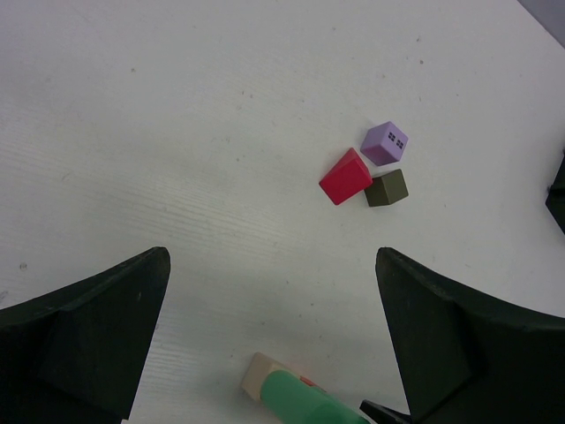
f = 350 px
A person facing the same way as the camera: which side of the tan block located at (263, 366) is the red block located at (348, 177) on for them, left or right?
right
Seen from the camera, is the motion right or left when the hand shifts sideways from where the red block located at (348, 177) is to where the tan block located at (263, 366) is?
left
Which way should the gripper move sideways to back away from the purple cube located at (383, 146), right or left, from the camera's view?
left
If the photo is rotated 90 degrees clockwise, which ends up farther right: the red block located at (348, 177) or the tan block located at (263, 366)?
the red block
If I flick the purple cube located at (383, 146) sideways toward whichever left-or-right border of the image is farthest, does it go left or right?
left
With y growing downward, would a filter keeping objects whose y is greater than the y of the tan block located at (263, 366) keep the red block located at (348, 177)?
no
